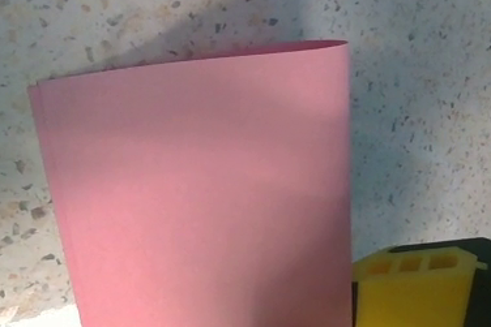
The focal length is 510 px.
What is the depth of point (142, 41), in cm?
12.8
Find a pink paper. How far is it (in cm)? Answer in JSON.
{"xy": [197, 171], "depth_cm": 13.9}
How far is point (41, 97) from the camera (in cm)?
11.4
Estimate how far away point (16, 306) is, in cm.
11.9
